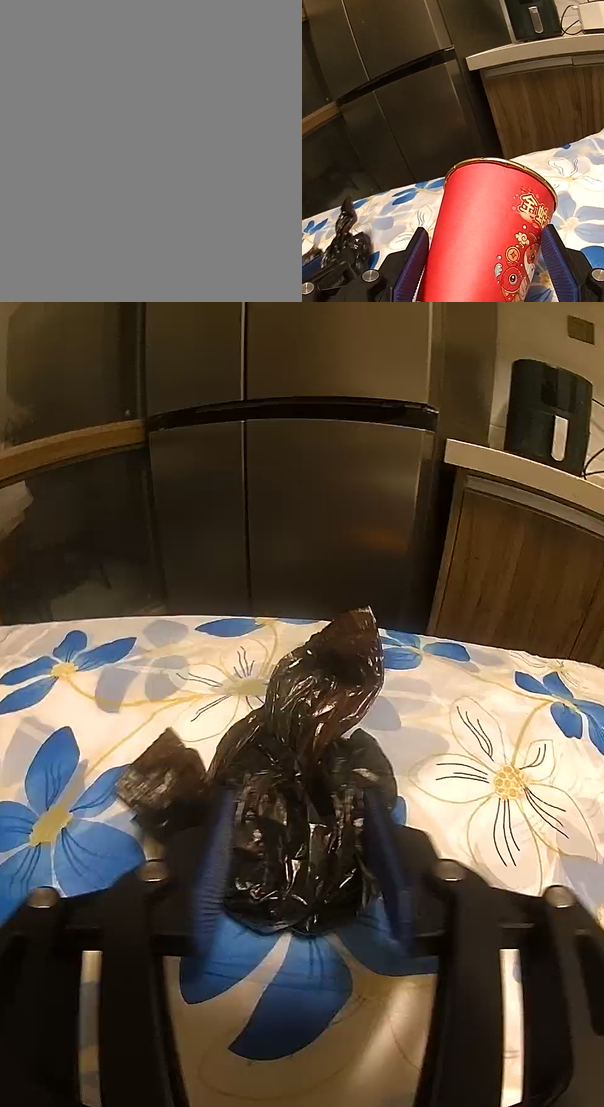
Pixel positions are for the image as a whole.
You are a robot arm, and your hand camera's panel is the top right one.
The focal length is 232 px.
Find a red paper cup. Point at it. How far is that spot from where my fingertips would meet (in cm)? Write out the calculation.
Where the fingertips would meet: at (486, 237), depth ≈ 12.9 cm
Red paper cup: at (488, 247), depth ≈ 9.8 cm
Ahead = object depth - fingertip depth = 9.8 - 12.9 = -3.1 cm
Right of the fingertips ≈ 0.0 cm
Down from the fingertips ≈ -0.4 cm
Distance = √(ahead² + right² + down²) = √((-3.1)² + 0.0² + (-0.4)²) = 3.1 cm
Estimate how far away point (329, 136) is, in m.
1.017
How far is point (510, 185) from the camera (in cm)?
11.6
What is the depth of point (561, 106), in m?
0.704
